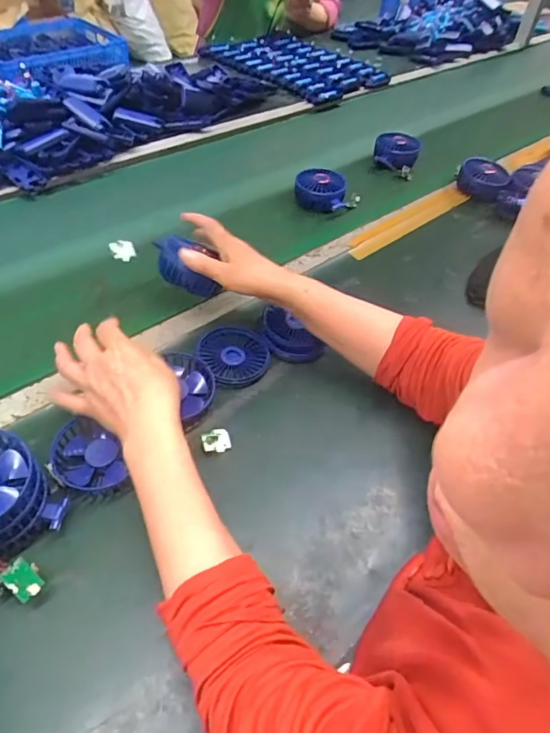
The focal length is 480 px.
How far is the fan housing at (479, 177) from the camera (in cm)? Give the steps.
Edge pixels: (456, 179), (510, 179)
Actual size ≈ 10.1 cm
Apparent size = 510 - 456 = 54 px
Depth = focal length × actual size / apparent size = 480 × 10.1 / 54 = 89.8 cm
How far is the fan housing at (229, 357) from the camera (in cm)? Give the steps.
Edge pixels: (197, 356), (270, 356)
Actual size ≈ 9.2 cm
Apparent size = 270 - 197 = 73 px
Depth = focal length × actual size / apparent size = 480 × 9.2 / 73 = 60.5 cm
